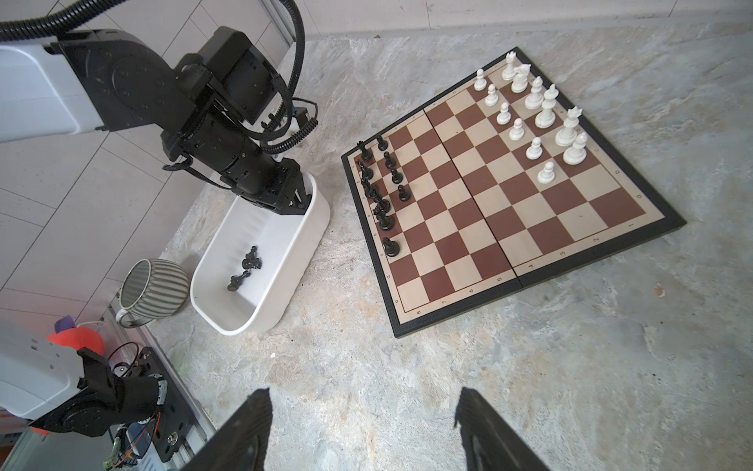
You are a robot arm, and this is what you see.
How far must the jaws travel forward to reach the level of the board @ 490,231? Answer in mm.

221 mm

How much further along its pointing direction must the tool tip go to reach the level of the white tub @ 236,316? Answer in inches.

10.9 in

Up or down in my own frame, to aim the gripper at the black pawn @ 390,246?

Down

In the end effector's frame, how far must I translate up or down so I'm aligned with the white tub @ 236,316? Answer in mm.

Down: 186 mm

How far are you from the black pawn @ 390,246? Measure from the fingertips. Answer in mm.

250 mm

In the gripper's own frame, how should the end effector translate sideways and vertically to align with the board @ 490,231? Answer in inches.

Right: 6.0 in, down: 1.1 in

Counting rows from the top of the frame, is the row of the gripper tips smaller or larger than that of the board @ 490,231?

Larger

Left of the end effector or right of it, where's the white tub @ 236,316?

Left

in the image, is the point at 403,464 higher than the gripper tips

No

